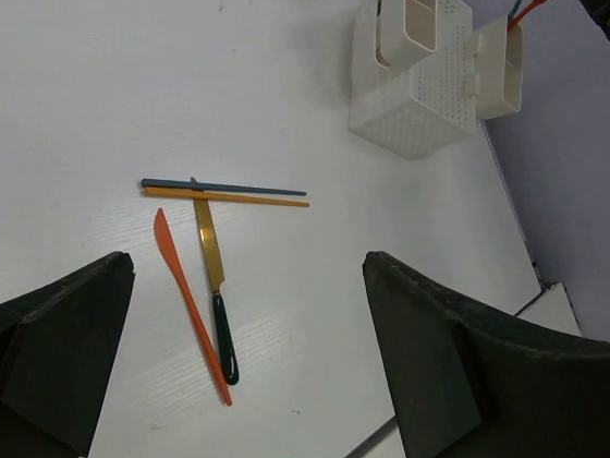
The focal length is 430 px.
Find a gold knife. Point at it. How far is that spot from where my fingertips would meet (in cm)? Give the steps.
Where the fingertips would meet: at (247, 258), depth ≈ 14.9 cm
Gold knife: at (204, 219), depth ≈ 41.1 cm
Forward = object depth − fingertip depth = 41.1 − 14.9 = 26.2 cm
Right of the fingertips ≈ -5.2 cm
Down from the fingertips ≈ -0.9 cm
Distance = √(forward² + right² + down²) = √(26.2² + (-5.2)² + (-0.9)²) = 26.7 cm
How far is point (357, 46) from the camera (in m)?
0.525
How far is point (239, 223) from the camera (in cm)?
43.3
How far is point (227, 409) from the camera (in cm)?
38.6
